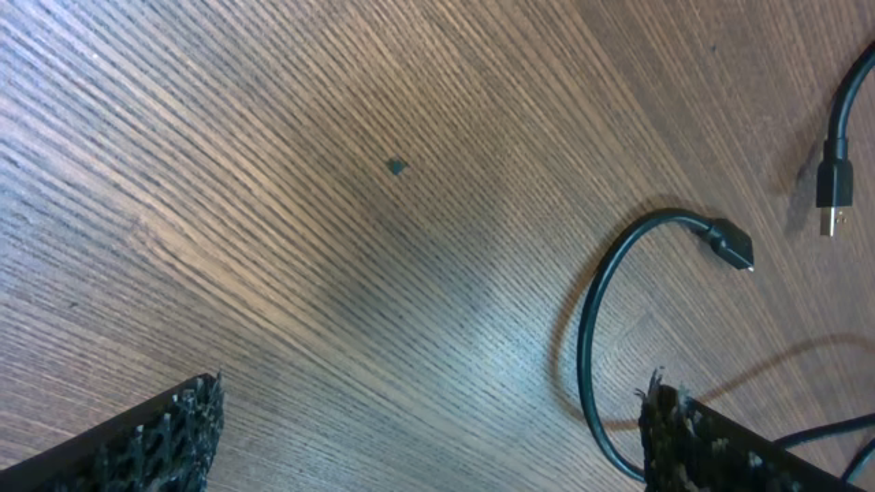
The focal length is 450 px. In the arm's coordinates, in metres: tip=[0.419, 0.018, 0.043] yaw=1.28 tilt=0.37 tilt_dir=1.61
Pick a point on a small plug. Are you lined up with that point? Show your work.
Small plug: at (834, 170)
Where the gripper would land: (377, 296)
Error right in the picture: about 0.192 m
Error up in the picture: about 0.035 m
Picture right, in the arm's axes = (cos(yaw), sin(yaw)) = (cos(1.28), sin(1.28)) = (0.287, 0.958)
Picture up, in the arm's axes = (-sin(yaw), cos(yaw)) = (-0.958, 0.287)
Move = error right * picture right + error up * picture up = 0.192 * (0.287, 0.958) + 0.035 * (-0.958, 0.287) = (0.022, 0.194) m
New position = tip + move = (0.419, 0.018) + (0.022, 0.194) = (0.441, 0.212) m
Distance to move = sqrt(0.022^2 + 0.194^2) = 0.195 m
Lined up (within 0.02 m)? 0.195 >= 0.02, so no
